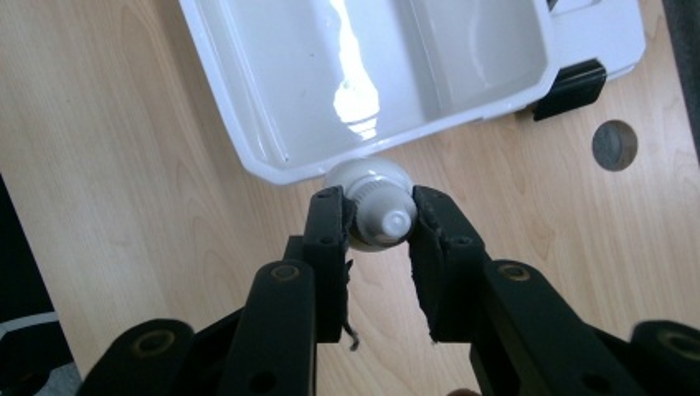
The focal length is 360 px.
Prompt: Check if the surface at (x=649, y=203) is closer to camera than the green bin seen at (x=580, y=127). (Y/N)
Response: I'd need a view that shows the green bin, and this one doesn't.

